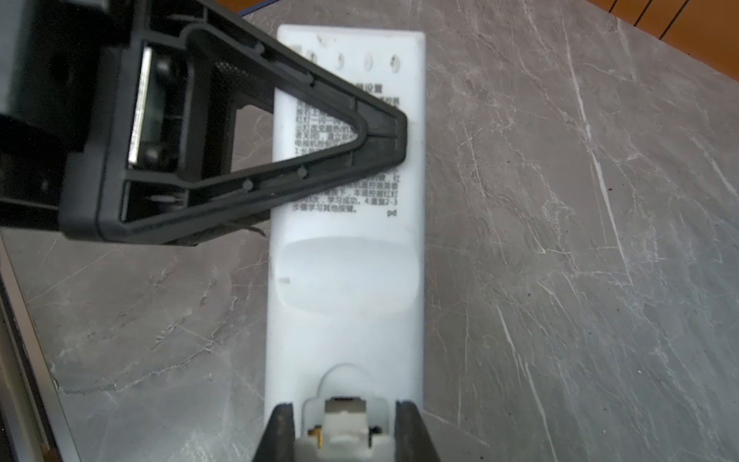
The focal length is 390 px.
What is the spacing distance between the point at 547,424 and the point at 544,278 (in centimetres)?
10.1

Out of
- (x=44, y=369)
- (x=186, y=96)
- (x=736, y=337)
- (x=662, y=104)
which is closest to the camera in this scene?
(x=186, y=96)

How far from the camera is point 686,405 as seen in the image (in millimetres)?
285

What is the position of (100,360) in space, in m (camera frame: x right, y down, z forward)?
(-0.193, 0.085, 0.276)

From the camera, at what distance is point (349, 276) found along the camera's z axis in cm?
11.7

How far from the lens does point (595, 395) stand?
0.284 meters

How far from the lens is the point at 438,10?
0.498m

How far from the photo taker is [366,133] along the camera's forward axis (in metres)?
0.110

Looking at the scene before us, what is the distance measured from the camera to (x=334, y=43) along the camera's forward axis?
0.117m

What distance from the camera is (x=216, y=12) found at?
9.7 centimetres

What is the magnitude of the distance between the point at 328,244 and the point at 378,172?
2.5 cm

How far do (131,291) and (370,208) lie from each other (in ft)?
0.876

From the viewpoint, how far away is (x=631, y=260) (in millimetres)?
337

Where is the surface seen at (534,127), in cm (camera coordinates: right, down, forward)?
(17.2, -10.3, 40.5)

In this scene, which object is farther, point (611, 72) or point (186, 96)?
point (611, 72)

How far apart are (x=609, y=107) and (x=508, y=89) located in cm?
11.0

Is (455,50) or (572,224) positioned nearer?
(572,224)

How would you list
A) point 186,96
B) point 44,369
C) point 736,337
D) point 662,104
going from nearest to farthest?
point 186,96, point 44,369, point 736,337, point 662,104

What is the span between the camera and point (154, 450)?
25.3 centimetres

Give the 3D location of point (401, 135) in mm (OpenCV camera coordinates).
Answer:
(9, -27, 113)

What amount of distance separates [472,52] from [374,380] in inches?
17.25

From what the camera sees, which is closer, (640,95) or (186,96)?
(186,96)
